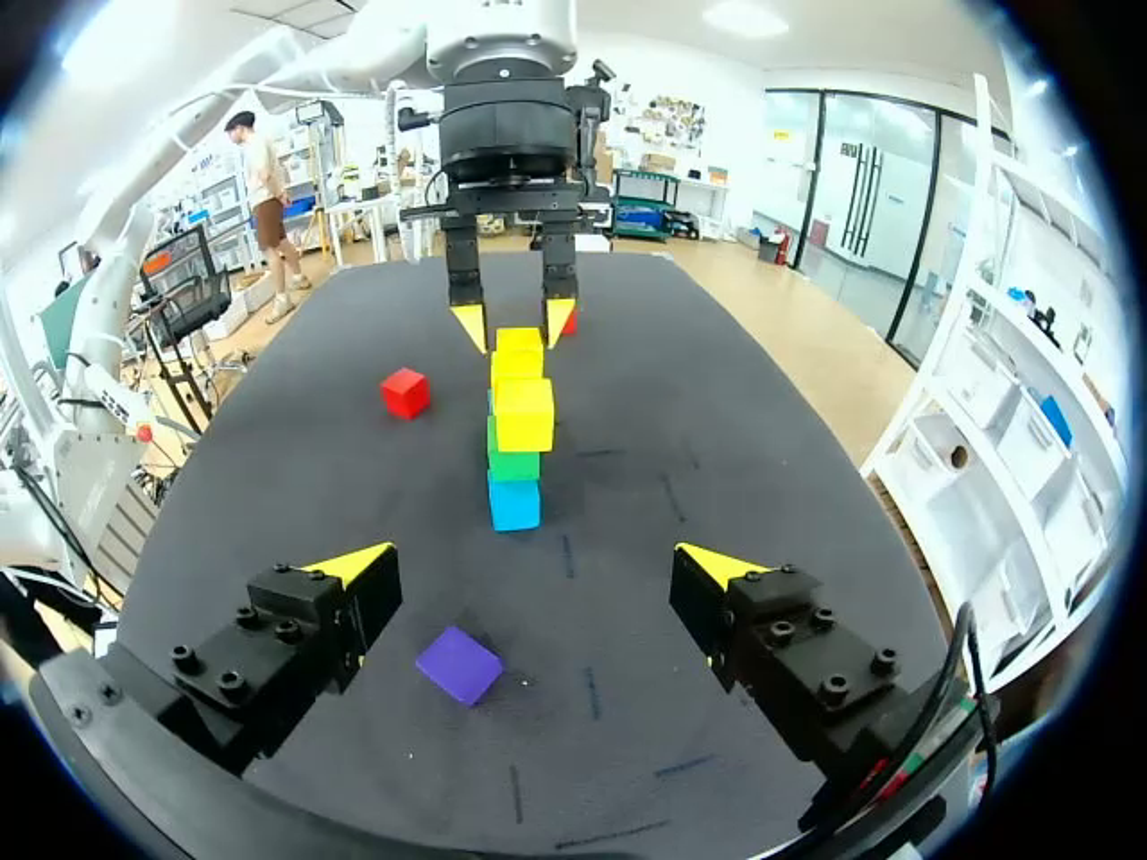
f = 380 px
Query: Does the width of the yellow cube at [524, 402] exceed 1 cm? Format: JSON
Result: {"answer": true}
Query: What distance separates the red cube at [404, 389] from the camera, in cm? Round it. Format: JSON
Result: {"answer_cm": 31}
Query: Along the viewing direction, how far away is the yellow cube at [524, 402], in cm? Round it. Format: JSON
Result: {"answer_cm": 20}
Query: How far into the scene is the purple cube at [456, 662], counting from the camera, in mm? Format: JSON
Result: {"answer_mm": 148}
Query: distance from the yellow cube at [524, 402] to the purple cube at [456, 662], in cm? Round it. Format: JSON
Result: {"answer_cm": 14}
